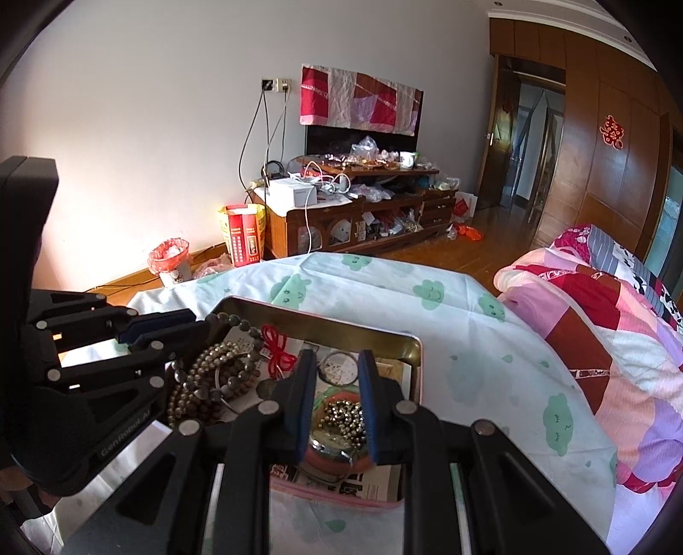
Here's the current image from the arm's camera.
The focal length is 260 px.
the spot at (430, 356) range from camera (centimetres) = 26.0
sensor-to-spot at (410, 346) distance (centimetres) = 23.1
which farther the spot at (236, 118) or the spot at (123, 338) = spot at (236, 118)
